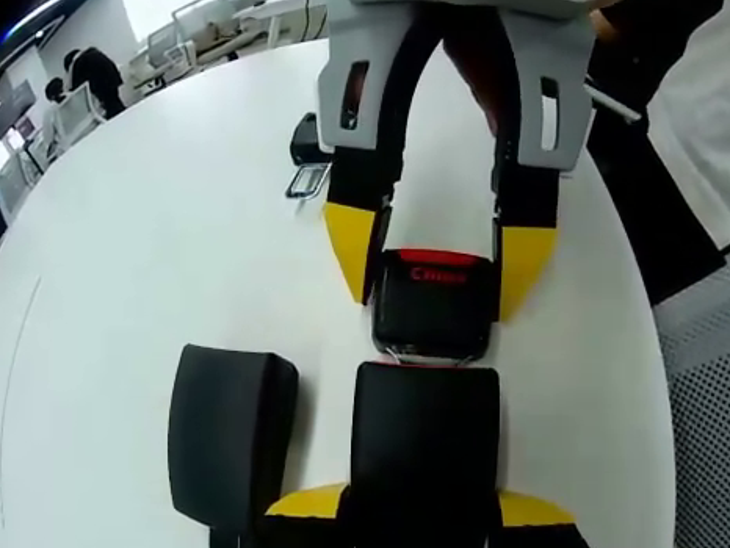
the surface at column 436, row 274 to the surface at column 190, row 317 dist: 0.131 m
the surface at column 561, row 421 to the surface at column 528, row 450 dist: 0.020 m
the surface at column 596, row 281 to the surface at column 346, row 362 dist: 0.137 m
